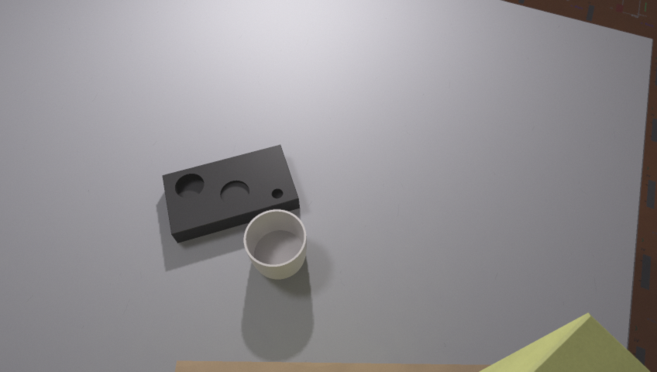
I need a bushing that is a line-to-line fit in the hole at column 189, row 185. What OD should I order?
0.03 meters

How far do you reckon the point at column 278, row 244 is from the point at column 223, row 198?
0.07 meters

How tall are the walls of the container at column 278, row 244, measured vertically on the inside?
0.03 meters

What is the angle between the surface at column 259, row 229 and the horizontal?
87 deg

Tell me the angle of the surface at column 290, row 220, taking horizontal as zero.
88 deg

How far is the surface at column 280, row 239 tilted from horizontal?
0 deg

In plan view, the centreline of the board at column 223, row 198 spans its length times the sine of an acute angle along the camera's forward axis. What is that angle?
18 deg

